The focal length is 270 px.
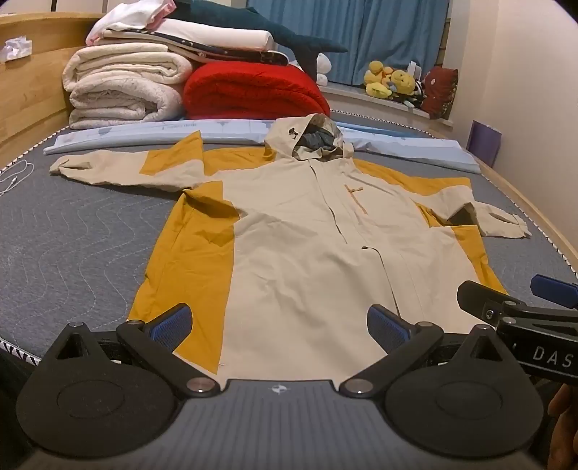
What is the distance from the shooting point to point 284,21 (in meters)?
1.587

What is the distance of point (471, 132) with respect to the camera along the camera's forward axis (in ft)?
4.292

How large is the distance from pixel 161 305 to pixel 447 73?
6.543 feet

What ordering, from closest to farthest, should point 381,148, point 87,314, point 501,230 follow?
point 87,314
point 501,230
point 381,148

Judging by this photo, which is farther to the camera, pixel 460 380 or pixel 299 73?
pixel 299 73

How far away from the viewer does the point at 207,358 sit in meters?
0.266

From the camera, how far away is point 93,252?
35.2 cm

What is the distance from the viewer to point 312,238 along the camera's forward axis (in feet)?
1.305

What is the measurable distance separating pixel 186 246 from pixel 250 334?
6.69 inches

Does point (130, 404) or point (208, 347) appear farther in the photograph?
point (208, 347)

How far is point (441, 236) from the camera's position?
0.479m

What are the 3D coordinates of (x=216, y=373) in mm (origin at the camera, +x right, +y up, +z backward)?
(-67, -136, -255)

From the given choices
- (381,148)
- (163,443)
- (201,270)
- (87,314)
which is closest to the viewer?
(163,443)

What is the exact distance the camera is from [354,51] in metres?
1.775

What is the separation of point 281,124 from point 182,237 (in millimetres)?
552

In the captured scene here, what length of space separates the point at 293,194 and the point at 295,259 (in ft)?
0.666

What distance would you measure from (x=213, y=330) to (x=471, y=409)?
0.920ft

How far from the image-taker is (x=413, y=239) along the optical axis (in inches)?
17.78

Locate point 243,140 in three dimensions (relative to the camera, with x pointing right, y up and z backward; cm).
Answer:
(-12.4, 32.6, -84.6)

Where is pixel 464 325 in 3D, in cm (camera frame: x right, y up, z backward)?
(25.8, -11.9, -31.2)

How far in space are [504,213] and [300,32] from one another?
1.898 meters

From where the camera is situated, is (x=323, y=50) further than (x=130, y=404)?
Yes

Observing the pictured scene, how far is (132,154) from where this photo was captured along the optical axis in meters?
0.666
